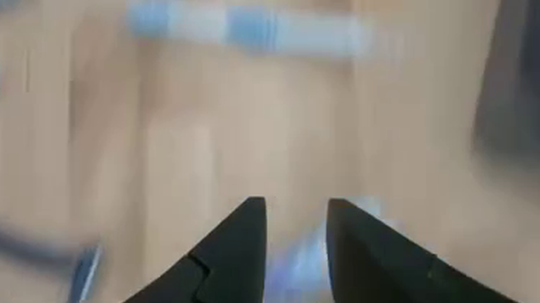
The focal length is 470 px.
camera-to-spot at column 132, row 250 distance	0.285 m
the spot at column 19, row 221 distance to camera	0.288 m
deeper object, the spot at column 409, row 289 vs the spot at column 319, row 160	the spot at column 319, row 160
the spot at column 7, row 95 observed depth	0.302 m
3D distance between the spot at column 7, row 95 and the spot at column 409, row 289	0.310 m
